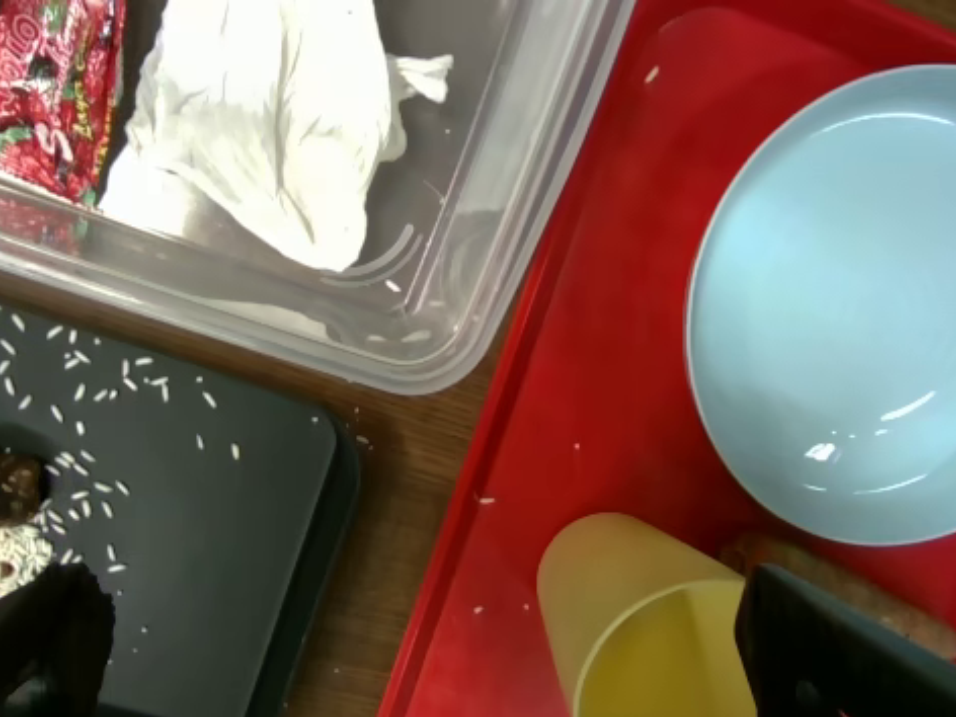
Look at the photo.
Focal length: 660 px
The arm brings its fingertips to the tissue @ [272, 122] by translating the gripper 2.0 inches left, 1.9 inches up and 6.4 inches forward.
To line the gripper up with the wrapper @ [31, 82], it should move 5.2 inches left and 2.4 inches up.
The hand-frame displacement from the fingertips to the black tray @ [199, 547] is 3.5 inches left, 4.2 inches down and 5.2 inches forward.
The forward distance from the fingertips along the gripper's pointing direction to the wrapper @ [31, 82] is 6.6 inches.
